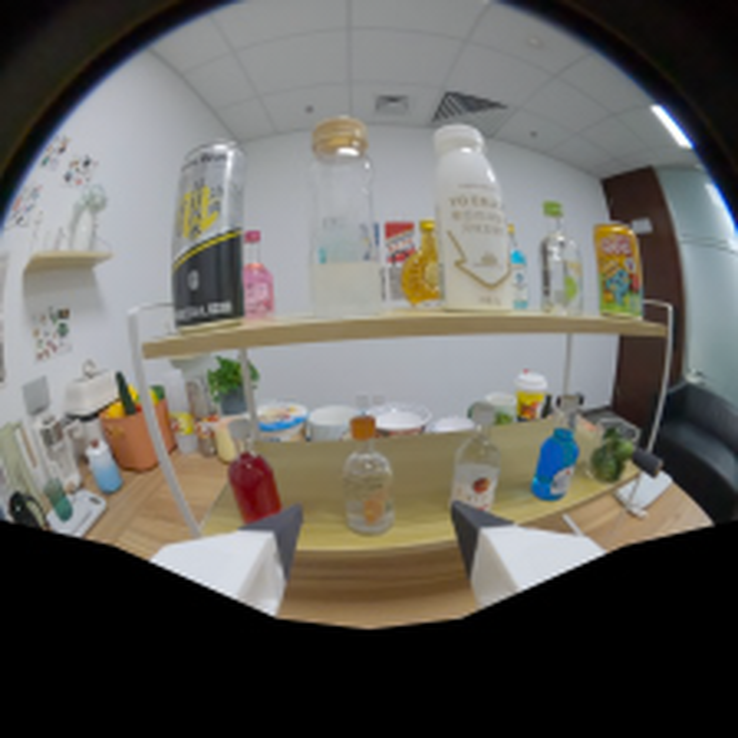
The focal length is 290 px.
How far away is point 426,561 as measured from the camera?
0.330 m

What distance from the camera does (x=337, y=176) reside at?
145 mm

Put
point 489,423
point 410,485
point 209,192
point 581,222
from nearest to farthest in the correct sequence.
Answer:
point 209,192 < point 489,423 < point 410,485 < point 581,222

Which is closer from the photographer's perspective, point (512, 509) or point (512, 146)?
point (512, 509)

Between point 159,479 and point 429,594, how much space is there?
1.990ft

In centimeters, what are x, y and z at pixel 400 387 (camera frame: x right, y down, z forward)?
(22.9, 11.9, 211.0)

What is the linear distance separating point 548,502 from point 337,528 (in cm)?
19.5

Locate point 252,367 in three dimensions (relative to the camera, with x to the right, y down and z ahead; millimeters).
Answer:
(-593, -18, 1377)

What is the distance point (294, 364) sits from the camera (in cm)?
203.8

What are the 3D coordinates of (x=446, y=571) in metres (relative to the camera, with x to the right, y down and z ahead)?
(0.103, 0.269, 0.306)

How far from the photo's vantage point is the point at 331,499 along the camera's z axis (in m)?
0.257

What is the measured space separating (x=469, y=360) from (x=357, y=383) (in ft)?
2.813

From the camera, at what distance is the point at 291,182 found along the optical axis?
5.654 feet

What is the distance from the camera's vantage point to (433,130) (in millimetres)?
1633

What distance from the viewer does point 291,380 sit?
6.781 feet

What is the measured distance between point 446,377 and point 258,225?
1795 mm

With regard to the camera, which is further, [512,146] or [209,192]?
[512,146]

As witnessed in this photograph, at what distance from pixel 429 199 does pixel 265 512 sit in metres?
2.157

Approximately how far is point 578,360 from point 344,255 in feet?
9.013

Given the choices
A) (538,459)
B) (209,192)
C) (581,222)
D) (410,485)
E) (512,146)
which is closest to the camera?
(209,192)

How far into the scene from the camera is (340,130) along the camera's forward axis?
139 millimetres

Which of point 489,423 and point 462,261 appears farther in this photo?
point 489,423

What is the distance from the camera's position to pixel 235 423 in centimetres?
19.8
